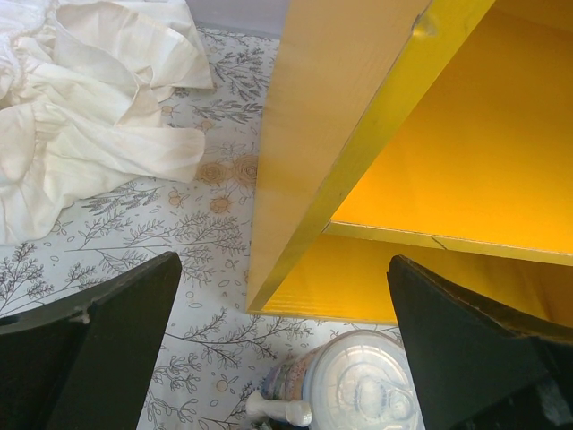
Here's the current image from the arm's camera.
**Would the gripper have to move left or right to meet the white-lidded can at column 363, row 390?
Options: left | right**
right

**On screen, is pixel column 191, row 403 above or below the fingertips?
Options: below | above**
below

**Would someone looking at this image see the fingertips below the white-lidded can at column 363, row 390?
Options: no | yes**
no

